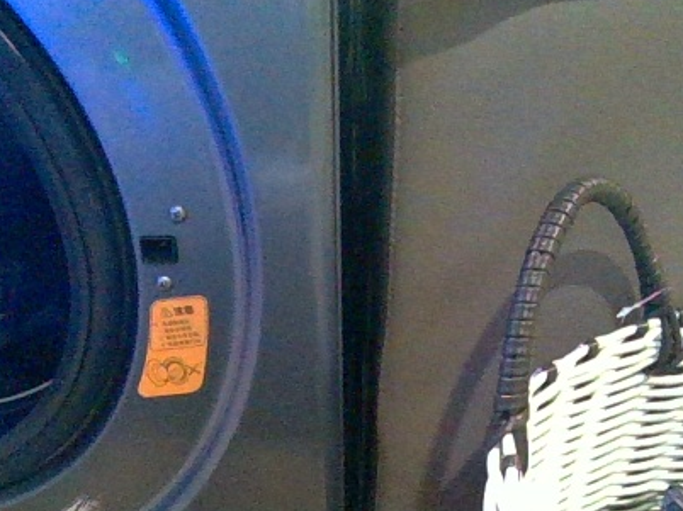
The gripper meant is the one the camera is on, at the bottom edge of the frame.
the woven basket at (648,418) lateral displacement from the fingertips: 6.7 inches right.
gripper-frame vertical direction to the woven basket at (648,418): Down.
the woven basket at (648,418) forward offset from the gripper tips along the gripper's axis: 8.4 inches.
